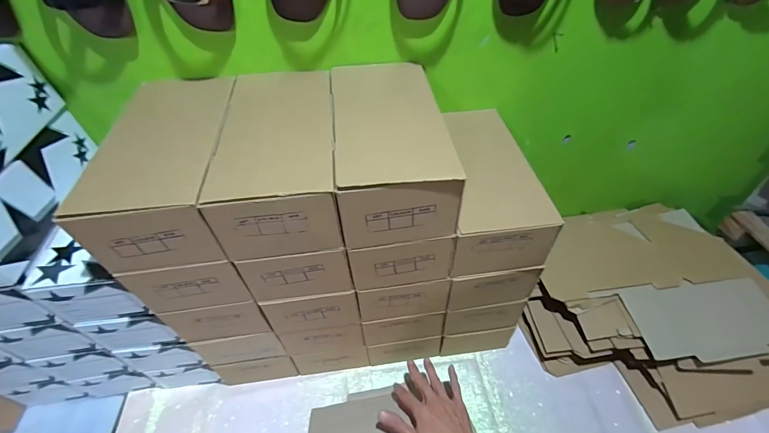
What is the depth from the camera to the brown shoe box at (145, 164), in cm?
47.6
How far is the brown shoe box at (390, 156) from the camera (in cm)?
49.4
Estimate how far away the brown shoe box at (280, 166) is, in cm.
48.6
